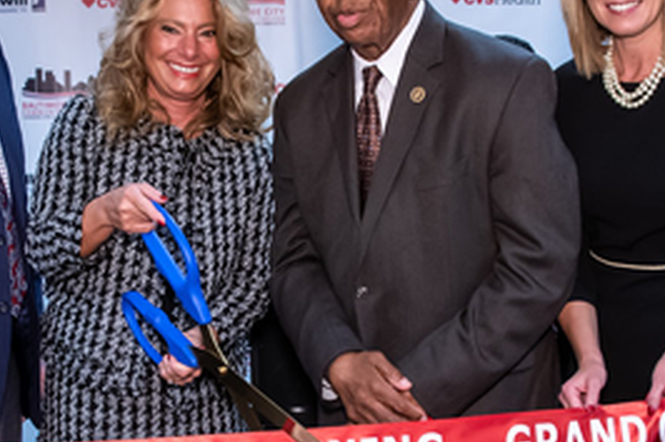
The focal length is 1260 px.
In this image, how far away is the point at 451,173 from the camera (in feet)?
7.52

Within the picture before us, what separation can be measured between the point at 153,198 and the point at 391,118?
0.46 metres

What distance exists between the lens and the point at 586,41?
97.6 inches

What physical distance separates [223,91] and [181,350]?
2.06 feet

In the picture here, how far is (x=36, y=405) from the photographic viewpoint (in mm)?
2671

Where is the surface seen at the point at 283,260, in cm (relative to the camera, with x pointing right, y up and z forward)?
(-10, -8, 247)

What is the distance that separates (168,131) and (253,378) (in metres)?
1.72

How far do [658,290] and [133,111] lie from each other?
3.47 ft

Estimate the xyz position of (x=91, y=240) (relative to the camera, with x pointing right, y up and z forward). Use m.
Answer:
(-0.46, -0.04, 2.37)

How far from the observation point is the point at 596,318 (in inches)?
95.9

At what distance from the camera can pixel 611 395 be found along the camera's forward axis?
240cm

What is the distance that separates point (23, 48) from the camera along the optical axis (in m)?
5.84

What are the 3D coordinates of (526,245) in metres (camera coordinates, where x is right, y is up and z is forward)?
(0.34, -0.05, 2.24)

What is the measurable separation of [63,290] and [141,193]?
1.28ft

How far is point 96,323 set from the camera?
2.42 m

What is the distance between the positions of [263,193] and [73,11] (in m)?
3.62

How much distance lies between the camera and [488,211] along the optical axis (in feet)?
7.60

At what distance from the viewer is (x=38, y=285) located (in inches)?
112
